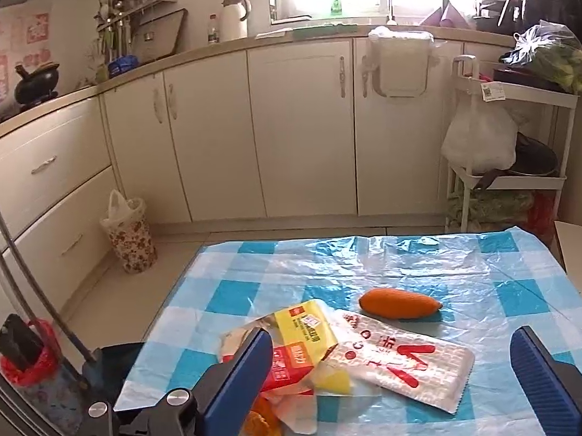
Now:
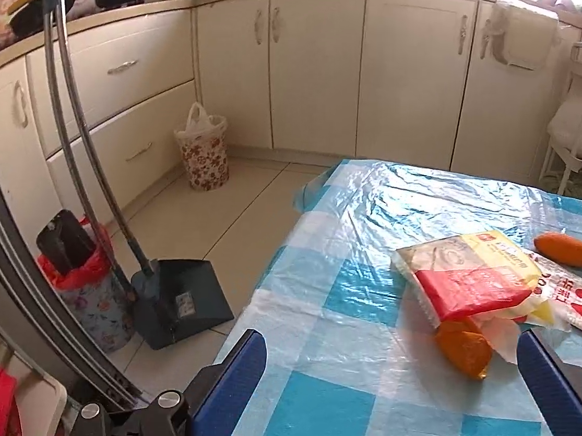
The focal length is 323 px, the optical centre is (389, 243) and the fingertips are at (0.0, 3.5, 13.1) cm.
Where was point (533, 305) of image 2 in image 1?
[318, 378]
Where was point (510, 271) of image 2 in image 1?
[300, 348]
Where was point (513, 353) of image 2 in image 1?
[308, 423]
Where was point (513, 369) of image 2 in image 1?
out of view
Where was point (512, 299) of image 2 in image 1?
[290, 377]
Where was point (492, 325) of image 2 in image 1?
[287, 400]
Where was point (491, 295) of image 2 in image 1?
[272, 376]
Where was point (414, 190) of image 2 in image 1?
[254, 269]
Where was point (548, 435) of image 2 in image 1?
out of view
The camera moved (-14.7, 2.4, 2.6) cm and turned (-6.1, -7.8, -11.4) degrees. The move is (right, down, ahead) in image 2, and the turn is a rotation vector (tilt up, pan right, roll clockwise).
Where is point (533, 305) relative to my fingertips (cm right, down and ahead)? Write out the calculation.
In image 1: (318, 378)
Lens distortion: too large to triangulate
Estimated depth ≈ 22.2 cm
Right of the camera ≈ 10.8 cm
Down from the camera ≈ 4.6 cm
From the fingertips = (right, down, depth) - fingertips = (10.8, 4.6, 22.2) - (0.0, 3.5, 13.1) = (10.8, 1.1, 9.1) cm
Between the fingers? no
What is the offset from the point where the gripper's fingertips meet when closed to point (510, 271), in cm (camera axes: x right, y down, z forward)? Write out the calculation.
In image 1: (300, 348)
Lens distortion: too large to triangulate
Estimated depth ≈ 24.2 cm
Right of the camera ≈ 9.6 cm
Down from the camera ≈ 2.2 cm
From the fingertips = (right, down, depth) - fingertips = (9.6, 2.2, 24.2) - (0.0, 3.5, 13.1) = (9.6, -1.3, 11.1) cm
Between the fingers? no
